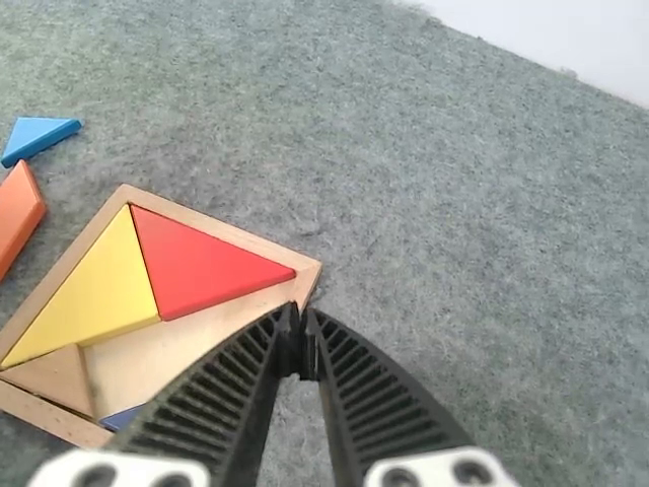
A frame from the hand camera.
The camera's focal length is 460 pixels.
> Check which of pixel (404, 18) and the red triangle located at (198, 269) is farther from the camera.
The farther one is pixel (404, 18).
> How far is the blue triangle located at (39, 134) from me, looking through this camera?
That's 0.264 m.
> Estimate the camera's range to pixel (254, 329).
Roughly 0.122 m from the viewpoint.
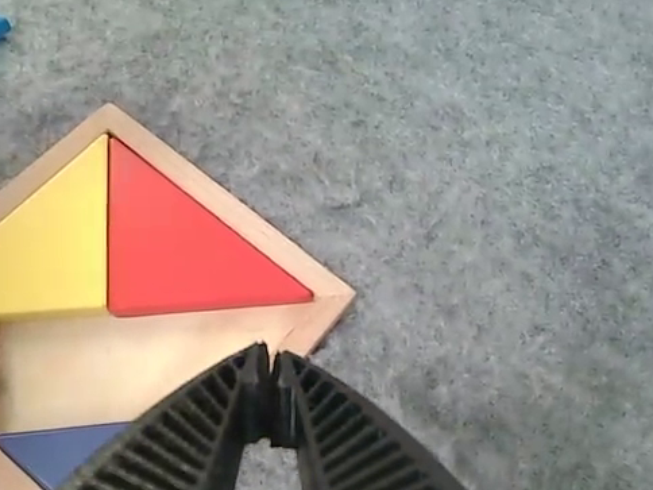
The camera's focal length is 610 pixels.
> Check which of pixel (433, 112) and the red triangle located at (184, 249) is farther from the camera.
The farther one is pixel (433, 112).
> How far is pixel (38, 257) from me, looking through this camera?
That's 0.207 m.
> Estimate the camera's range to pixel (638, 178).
Roughly 0.258 m from the viewpoint.
